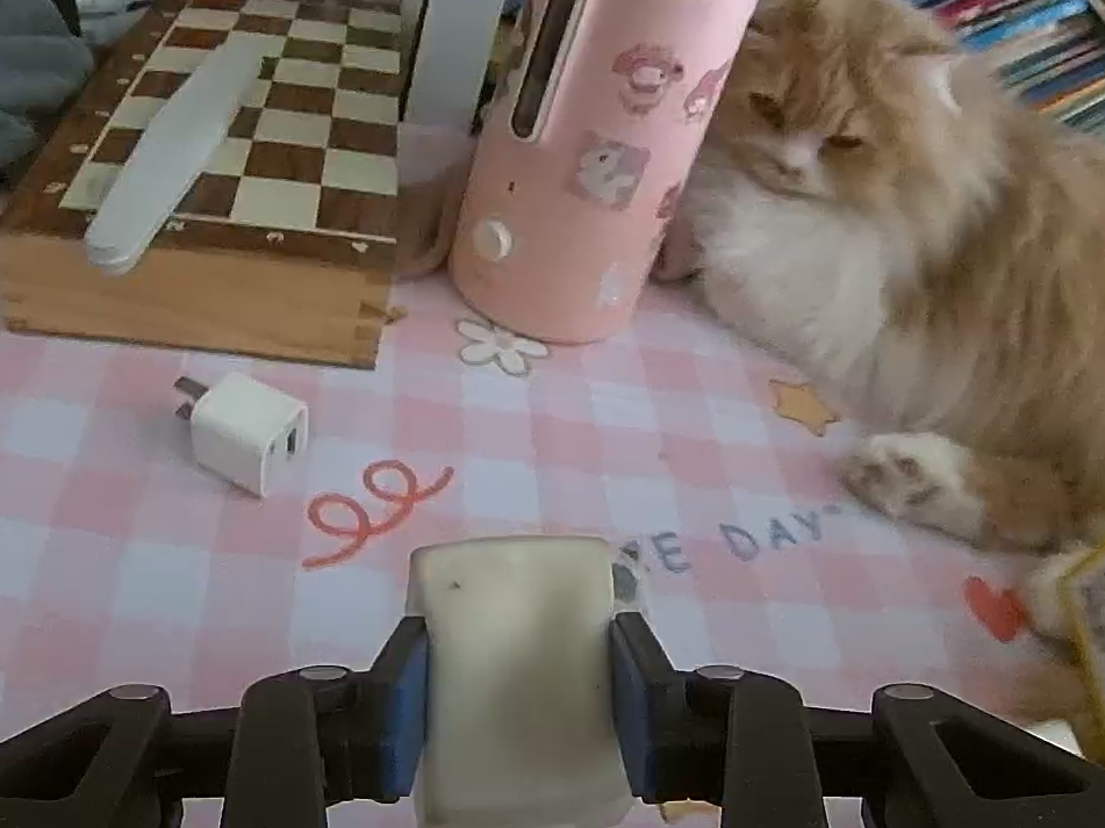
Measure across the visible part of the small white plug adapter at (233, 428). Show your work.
Real size ≈ 3.1 cm
Edge pixels: (212, 472), (257, 382)
Size in pixels = √((257 − 212)² + (472 − 382)²) = 101 px
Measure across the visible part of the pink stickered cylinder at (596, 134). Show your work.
Real size ≈ 7.7 cm
Edge pixels: (494, 100), (691, 166)
Size in pixels = √((691 − 494)² + (166 − 100)²) = 208 px
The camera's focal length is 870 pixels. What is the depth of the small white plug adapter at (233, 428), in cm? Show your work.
Depth = focal length × real size ÷ size in pixels = 870 × 3.1 ÷ 101 = 26.7 cm
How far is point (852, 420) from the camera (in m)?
0.373
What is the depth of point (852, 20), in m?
0.332
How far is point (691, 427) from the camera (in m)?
0.340
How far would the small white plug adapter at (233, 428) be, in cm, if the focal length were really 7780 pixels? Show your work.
Depth = focal length × real size ÷ size in pixels = 7780 × 3.1 ÷ 101 = 238.8 cm
